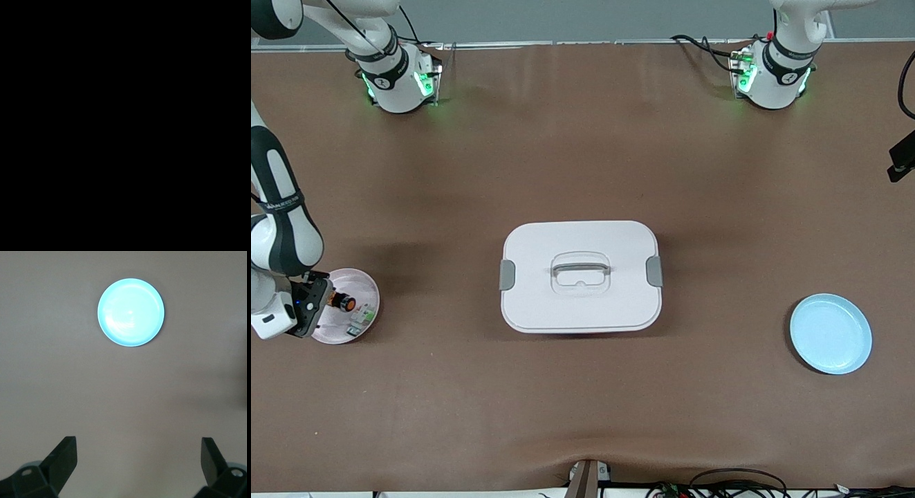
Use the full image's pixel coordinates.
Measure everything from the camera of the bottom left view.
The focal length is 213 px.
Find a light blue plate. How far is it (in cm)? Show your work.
Pixel: (131, 312)
Edges: (131, 278), (131, 346)
Size in pixels = 346 − 278 = 68 px
True size ≈ 18.8 cm
Distance from the camera = focal length × true size / size in pixels = 213 × 18.8 / 68 = 58.9 cm
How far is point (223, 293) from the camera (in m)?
0.59
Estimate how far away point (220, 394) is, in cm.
63.0
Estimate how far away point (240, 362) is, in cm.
61.7
